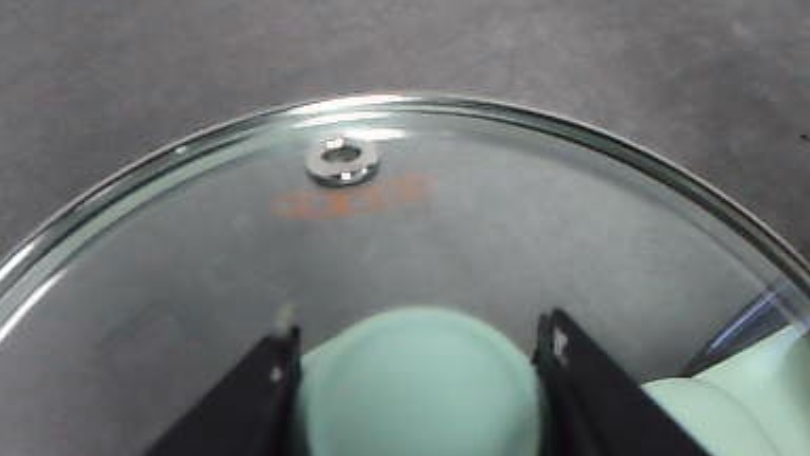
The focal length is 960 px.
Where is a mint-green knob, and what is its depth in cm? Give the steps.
Pixel: (420, 408)
Opposite edges: (294, 452), (545, 452)
Size in the image = 545 - 294 = 251 px
True size ≈ 2.6 cm
Depth = focal length × true size / size in the image = 960 × 2.6 / 251 = 9.9 cm
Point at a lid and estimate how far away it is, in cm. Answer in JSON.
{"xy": [328, 214], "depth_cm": 16.6}
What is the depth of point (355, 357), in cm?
10.7
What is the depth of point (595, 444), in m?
0.090
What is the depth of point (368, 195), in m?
0.168
